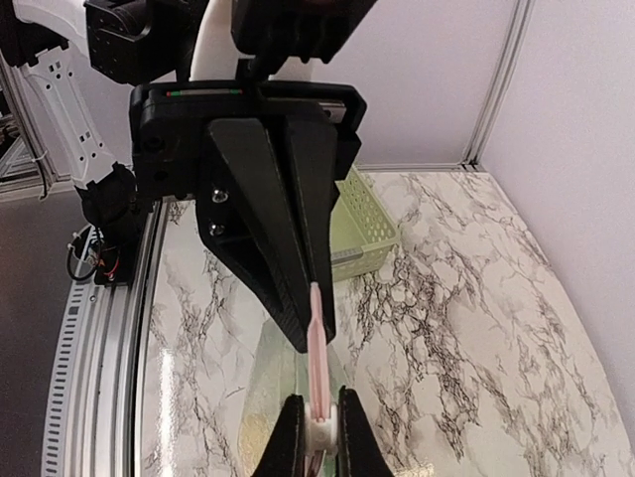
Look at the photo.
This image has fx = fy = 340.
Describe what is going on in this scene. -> A black robot gripper reaches down and pinches a thin strip, while a second set of black fingers at the bottom edge closes around a small white piece at its lower end. A translucent, pale item lies behind them, and a light green basket sits farther back. Part of another robot arm is visible on the left.
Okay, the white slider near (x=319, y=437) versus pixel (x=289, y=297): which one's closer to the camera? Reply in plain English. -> Should be the white slider near (x=319, y=437).
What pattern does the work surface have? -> The work surface has a white marble pattern with dark veins.
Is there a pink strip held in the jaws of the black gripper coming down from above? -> Yes, the upper black gripper is holding a pink strip.
